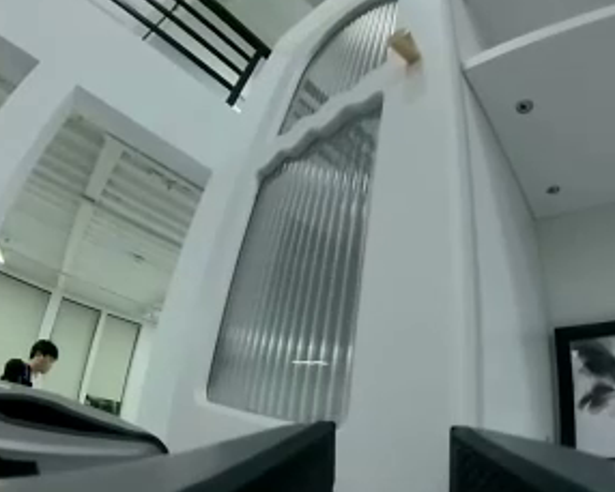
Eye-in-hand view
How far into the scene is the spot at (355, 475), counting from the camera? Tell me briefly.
About 0.12 metres from the camera.
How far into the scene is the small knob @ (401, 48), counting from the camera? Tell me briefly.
About 0.22 metres from the camera.
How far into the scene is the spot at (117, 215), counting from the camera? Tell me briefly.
About 2.62 metres from the camera.
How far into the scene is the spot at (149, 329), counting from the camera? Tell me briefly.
About 6.03 metres from the camera.
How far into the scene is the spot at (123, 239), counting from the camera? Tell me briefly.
About 2.97 metres from the camera.
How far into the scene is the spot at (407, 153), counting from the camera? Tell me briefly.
About 0.19 metres from the camera.
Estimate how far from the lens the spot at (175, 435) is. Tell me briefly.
Looks like 0.28 metres.
